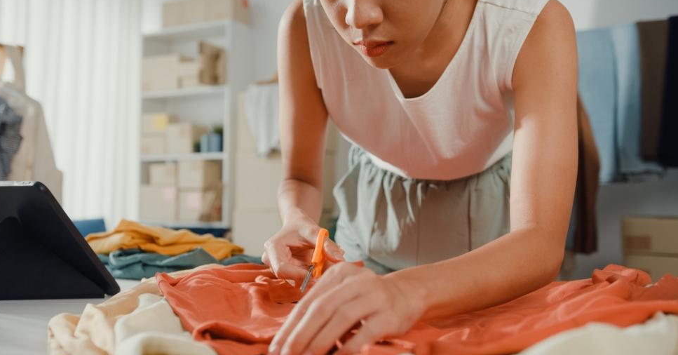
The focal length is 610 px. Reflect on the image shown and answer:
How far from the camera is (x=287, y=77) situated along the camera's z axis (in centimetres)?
107

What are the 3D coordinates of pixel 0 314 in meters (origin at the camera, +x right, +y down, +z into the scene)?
(-0.41, 0.16, 0.72)

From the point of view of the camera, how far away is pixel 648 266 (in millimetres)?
2670

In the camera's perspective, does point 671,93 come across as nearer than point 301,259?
No

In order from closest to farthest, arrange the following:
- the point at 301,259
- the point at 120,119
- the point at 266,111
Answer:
the point at 301,259
the point at 266,111
the point at 120,119

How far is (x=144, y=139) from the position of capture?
4139 millimetres

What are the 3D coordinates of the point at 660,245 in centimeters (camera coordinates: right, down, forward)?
(137, 29, 266)

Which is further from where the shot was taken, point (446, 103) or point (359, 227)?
point (359, 227)

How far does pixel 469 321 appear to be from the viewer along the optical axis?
62 cm

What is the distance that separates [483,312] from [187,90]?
364 cm

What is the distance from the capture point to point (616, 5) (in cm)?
315

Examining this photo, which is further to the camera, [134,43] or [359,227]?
[134,43]

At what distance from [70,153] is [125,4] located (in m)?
1.20

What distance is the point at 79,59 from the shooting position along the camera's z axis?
3976 mm

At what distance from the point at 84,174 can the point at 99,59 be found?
0.79m

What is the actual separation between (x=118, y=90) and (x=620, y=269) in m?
4.00

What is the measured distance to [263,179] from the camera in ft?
12.1

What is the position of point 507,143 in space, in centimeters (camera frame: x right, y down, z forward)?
(34, -7, 126)

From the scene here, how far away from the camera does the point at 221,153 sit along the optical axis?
12.9 ft

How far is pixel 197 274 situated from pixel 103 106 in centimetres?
370

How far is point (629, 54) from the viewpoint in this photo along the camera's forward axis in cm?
259

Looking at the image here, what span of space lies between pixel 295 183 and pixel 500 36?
421 mm

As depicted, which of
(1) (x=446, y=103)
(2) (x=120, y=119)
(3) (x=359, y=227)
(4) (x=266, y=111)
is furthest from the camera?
(2) (x=120, y=119)
